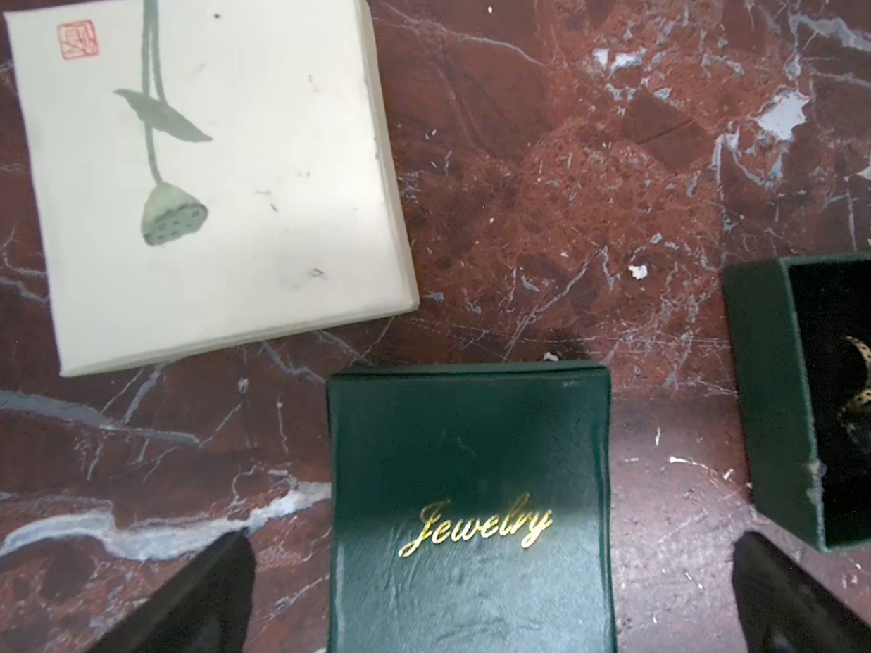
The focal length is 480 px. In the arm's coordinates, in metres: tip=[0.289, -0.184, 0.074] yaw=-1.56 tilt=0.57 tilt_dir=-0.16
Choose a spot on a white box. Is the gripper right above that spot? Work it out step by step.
White box: at (253, 248)
Going straight down, the gripper lands at: (480, 488)
Gap right in the picture ≈ -0.059 m
Gap up in the picture ≈ 0.064 m
Picture right, in the arm's axes = (cos(yaw), sin(yaw)) = (cos(-1.56), sin(-1.56)) = (0.011, -1.000)
Picture up, in the arm's axes = (-sin(yaw), cos(yaw)) = (1.000, 0.011)
Move = gap right × picture right + gap up × picture up = -0.059 × (0.011, -1.000) + 0.064 × (1.000, 0.011) = (0.063, 0.060) m
New position = tip + move = (0.289, -0.184) + (0.063, 0.060) = (0.352, -0.124) m
Distance to move = √(0.063² + 0.060²) = 0.087 m
Lined up (within 0.02 m)? 0.087 ≥ 0.02, so no
